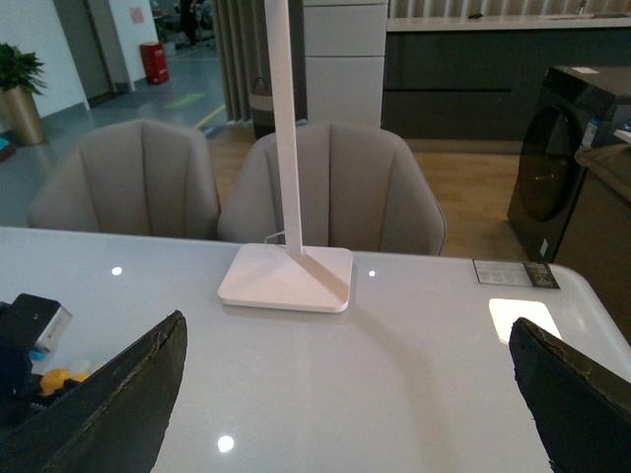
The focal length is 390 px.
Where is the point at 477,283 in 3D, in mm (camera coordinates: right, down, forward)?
(296, 77, 715)

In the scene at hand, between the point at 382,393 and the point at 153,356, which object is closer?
the point at 153,356

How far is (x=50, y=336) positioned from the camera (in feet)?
1.15

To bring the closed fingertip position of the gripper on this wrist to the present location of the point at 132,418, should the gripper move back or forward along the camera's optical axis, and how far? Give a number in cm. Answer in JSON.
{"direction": "back", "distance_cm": 2.5}

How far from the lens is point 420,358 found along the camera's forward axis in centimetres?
57.5

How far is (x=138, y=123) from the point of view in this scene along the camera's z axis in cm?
102.5

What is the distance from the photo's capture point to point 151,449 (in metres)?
0.08

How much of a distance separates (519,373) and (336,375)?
0.48 metres

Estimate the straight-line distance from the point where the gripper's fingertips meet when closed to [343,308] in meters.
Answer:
0.56

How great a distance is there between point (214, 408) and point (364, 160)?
2.001 ft

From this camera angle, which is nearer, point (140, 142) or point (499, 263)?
point (499, 263)

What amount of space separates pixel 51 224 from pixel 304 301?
2.352 ft

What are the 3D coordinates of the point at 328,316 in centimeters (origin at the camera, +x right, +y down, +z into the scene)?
(2.2, 12.6, 65.3)

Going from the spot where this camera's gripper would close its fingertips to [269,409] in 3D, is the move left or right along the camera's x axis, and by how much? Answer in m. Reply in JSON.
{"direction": "left", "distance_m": 0.068}

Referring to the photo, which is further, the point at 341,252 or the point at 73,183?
the point at 73,183

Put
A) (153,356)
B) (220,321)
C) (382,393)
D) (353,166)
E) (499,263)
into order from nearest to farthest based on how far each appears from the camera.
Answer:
(153,356)
(382,393)
(220,321)
(499,263)
(353,166)

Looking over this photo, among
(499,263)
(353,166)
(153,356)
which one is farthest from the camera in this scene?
(353,166)

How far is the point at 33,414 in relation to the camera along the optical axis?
35.7cm

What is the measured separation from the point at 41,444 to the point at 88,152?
1126 mm

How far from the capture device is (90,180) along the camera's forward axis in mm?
1020

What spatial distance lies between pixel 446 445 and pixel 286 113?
0.52 m

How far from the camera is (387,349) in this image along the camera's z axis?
591 mm

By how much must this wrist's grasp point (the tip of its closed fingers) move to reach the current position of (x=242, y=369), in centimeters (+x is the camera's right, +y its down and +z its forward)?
(-11.4, 16.2, 46.5)

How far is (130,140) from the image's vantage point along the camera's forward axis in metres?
1.02

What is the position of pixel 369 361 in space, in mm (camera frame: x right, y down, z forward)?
(78, 176, 574)

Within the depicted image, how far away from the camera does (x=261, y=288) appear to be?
2.232 ft

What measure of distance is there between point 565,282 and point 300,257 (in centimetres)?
48.9
